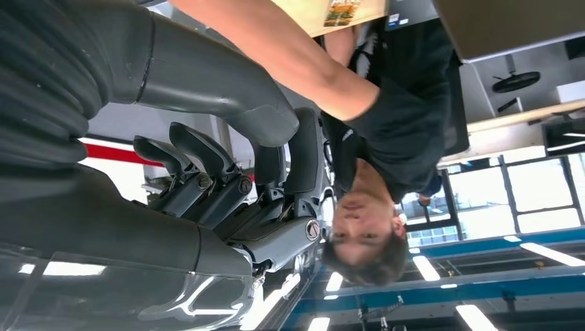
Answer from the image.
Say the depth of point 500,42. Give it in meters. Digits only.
0.28
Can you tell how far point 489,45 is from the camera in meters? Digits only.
0.28
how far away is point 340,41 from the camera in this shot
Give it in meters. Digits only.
0.74
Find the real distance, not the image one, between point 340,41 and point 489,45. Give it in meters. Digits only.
0.51
